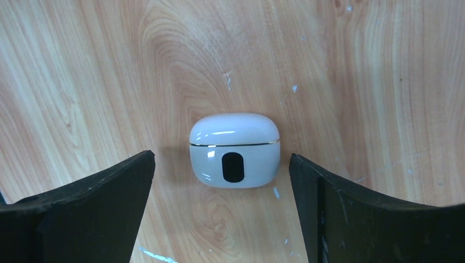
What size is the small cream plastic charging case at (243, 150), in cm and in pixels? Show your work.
Actual size ≈ 5.1 cm
Endpoints: (190, 150), (279, 150)
Size in the image = 279 - 190 = 89 px
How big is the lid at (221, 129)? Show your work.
Actual size ≈ 4.9 cm
Endpoints: (191, 130), (276, 128)
Size in the image = √((276 - 191)² + (130 - 128)²) = 85 px
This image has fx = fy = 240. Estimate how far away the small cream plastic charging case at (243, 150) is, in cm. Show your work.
Distance from the camera = focal length · actual size / size in the image = 240 · 5.1 / 89 = 13.8 cm
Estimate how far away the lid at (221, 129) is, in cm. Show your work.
Distance from the camera = focal length · actual size / size in the image = 240 · 4.9 / 85 = 13.8 cm
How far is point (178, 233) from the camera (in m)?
0.175
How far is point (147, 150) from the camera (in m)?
0.152
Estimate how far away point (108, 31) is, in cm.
14.6
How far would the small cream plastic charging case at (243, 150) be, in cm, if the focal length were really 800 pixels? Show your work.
Distance from the camera = focal length · actual size / size in the image = 800 · 5.1 / 89 = 45.8 cm
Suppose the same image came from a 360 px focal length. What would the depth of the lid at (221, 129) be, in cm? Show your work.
Distance from the camera = focal length · actual size / size in the image = 360 · 4.9 / 85 = 20.8 cm
